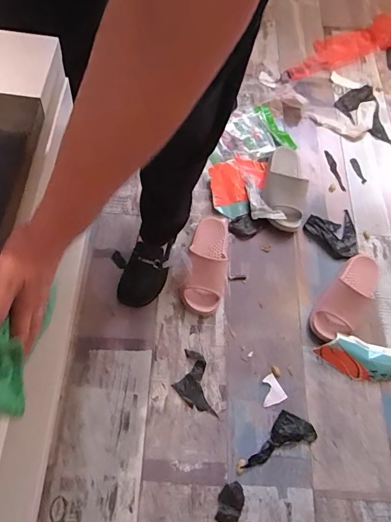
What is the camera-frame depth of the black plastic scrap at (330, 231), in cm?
95.5
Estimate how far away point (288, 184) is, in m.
0.95
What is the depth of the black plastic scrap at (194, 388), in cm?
78.8
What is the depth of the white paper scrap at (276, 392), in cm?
79.2
